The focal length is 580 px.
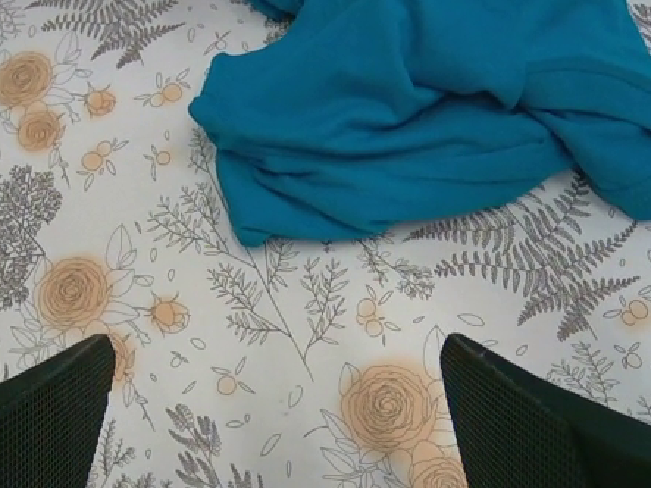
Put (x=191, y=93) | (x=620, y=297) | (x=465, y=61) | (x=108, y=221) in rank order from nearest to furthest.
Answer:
(x=465, y=61) → (x=620, y=297) → (x=108, y=221) → (x=191, y=93)

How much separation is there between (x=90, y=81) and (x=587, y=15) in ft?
0.879

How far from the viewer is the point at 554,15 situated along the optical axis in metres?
0.273

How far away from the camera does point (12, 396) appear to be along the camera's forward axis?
0.314ft

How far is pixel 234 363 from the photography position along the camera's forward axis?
275 millimetres

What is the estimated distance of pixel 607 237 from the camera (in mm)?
289

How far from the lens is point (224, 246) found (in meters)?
0.298

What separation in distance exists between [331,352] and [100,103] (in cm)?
19.9

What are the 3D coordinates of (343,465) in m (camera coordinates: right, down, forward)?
(0.008, 0.100, 0.256)

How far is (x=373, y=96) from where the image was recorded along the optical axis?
265mm

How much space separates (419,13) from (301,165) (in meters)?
0.082

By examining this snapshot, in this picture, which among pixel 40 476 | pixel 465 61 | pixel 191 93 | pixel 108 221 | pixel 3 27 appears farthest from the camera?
pixel 3 27

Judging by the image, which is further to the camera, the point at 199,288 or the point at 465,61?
the point at 199,288

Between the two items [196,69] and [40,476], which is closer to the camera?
[40,476]

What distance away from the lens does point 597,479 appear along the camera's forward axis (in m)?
0.078

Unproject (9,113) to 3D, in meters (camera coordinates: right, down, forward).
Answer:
(-0.190, -0.078, 0.336)

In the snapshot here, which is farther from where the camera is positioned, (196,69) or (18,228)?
(196,69)

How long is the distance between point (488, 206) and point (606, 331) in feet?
0.257

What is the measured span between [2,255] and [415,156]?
225 mm

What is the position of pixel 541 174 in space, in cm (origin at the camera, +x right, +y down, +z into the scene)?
(10.1, -3.2, 28.0)

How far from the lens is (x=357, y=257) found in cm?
29.2

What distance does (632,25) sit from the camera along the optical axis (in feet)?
0.965

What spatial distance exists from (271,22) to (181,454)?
248 mm
